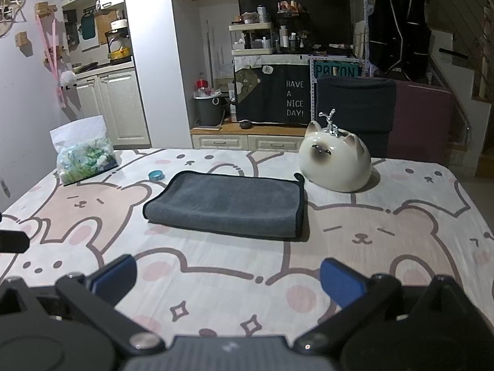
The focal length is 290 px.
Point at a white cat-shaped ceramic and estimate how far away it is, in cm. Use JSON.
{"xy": [334, 159], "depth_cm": 54.5}
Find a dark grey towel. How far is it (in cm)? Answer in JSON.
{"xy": [249, 207], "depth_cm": 53.8}
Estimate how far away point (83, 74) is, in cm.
237.9
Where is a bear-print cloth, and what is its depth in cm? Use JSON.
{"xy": [413, 224], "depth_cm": 45.4}
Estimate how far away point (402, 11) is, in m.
1.379
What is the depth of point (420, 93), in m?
1.511
